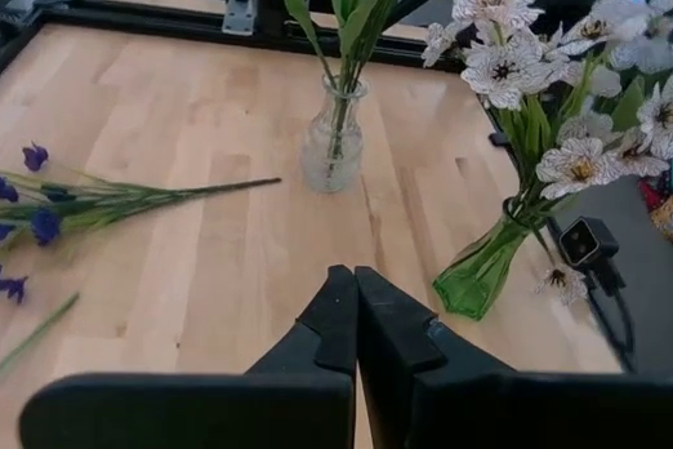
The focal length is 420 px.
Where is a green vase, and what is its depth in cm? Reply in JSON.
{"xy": [469, 283], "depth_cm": 39.1}
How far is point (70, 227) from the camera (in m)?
0.408
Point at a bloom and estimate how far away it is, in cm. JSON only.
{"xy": [573, 167], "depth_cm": 24.7}
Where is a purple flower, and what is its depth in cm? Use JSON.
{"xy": [36, 156], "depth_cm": 45.3}
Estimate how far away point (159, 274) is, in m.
0.396
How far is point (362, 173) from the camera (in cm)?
54.0
